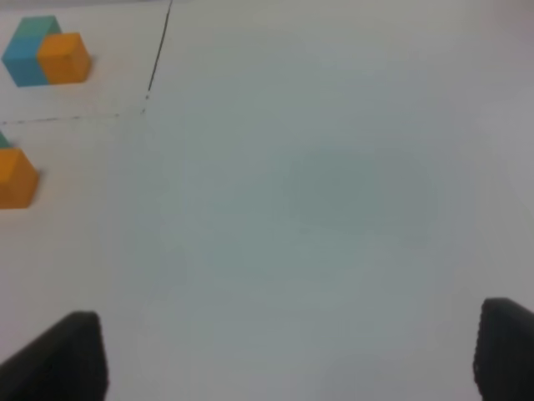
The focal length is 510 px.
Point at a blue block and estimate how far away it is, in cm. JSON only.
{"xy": [19, 58], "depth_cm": 52.8}
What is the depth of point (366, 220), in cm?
42.4
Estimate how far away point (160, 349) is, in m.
0.36
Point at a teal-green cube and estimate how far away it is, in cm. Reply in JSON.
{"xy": [32, 27], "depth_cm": 56.2}
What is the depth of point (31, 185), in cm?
44.8
